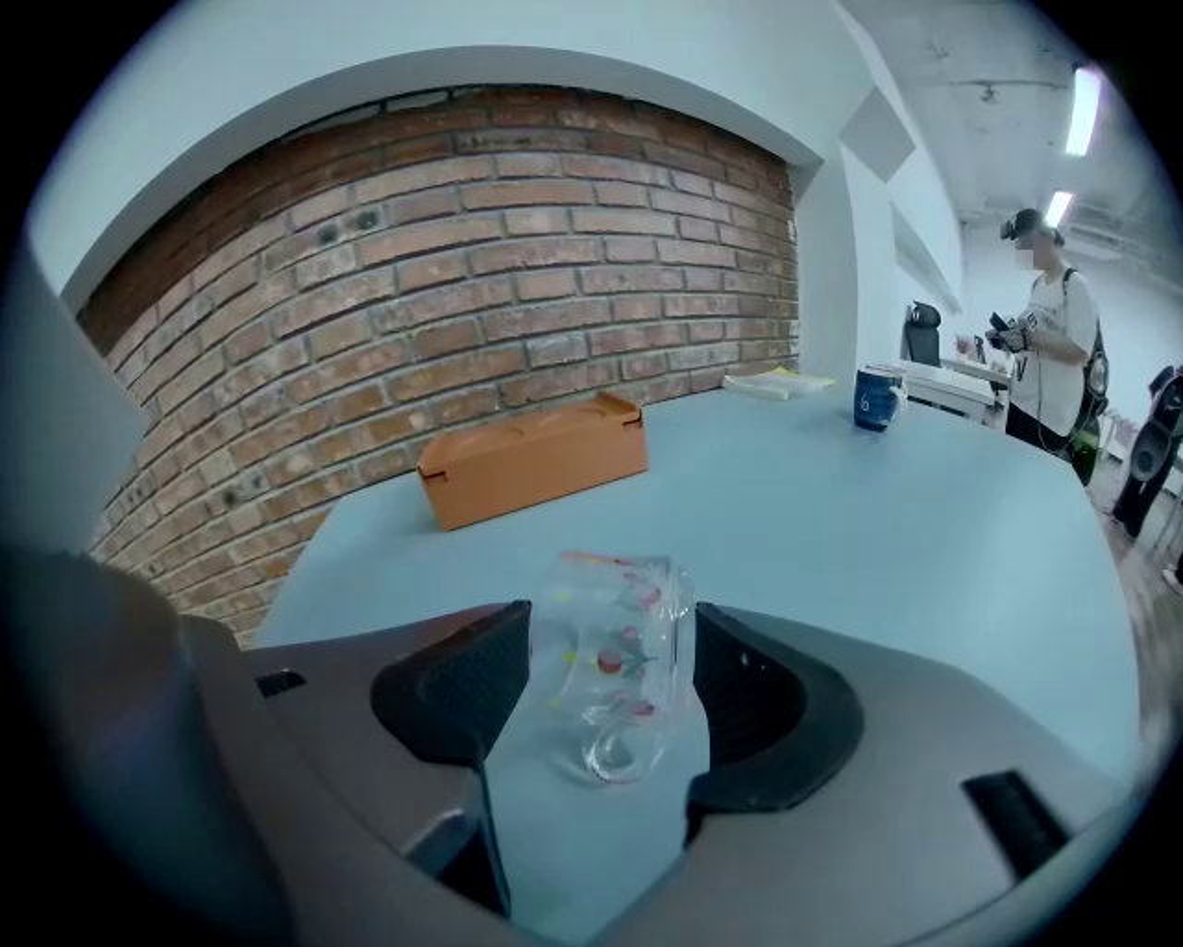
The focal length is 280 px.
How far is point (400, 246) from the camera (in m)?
0.316
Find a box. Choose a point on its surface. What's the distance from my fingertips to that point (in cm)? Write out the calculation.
Where the fingertips would meet: at (583, 600), depth ≈ 10.7 cm
Box: at (533, 461), depth ≈ 27.7 cm
Forward = object depth - fingertip depth = 27.7 - 10.7 = 17.0 cm
Right of the fingertips ≈ -6.1 cm
Down from the fingertips ≈ -6.1 cm
Total distance = sqrt(forward^2 + right^2 + down^2) = sqrt(17.0^2 + (-6.1)^2 + (-6.1)^2) = 19.1 cm
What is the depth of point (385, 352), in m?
0.370
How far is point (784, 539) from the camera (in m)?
0.205
